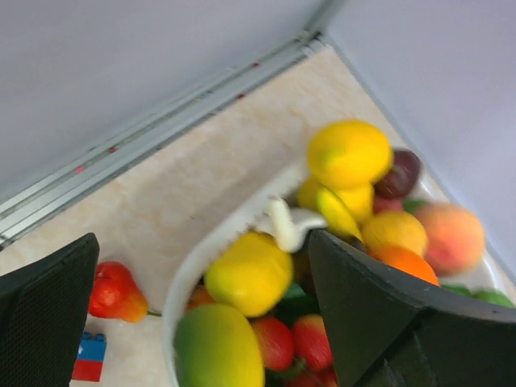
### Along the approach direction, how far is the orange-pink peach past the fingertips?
10.8 cm more.

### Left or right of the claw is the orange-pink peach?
Right, no doubt.

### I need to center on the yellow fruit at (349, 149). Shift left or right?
Going by the photo, right.

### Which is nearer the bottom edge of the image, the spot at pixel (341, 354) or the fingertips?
The spot at pixel (341, 354) is nearer the bottom of the image than the fingertips.

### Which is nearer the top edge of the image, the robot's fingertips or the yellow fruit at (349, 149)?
The yellow fruit at (349, 149) is nearer the top of the image than the robot's fingertips.

